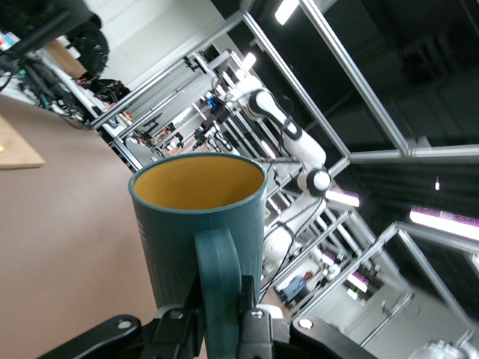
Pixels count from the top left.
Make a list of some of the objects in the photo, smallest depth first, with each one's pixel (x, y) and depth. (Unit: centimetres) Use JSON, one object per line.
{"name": "wooden board", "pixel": [15, 152], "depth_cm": 66.5}
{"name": "black monitor", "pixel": [37, 23], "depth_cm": 111.8}
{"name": "metal frame", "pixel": [223, 28], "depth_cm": 179.4}

